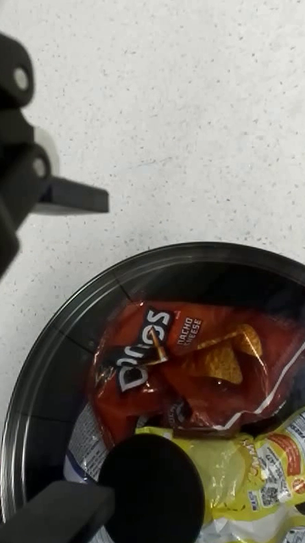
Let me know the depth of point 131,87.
Its depth is about 445 mm.
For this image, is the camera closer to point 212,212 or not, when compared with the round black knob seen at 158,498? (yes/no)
No
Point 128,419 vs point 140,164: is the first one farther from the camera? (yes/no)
No
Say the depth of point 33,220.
Estimated at 467 mm.
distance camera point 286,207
Point 286,207 sits about 364 mm away.
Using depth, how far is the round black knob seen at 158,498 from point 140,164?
About 271 mm.
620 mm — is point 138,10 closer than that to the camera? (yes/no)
Yes
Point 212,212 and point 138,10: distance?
That's roughly 216 mm.
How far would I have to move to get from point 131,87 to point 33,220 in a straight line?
Around 150 mm, point to point.
